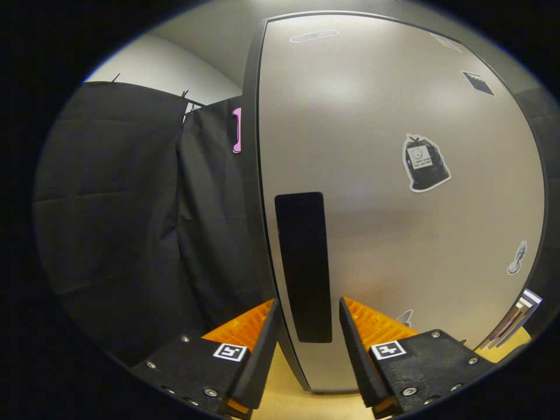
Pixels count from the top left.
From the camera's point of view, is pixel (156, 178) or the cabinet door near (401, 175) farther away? Pixel (156, 178)
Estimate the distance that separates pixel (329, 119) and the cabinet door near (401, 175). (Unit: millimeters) 68 millimetres
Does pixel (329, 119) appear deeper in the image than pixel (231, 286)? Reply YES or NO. NO
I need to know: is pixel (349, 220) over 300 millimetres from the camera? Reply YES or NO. NO
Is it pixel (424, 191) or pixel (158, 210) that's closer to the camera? Pixel (424, 191)
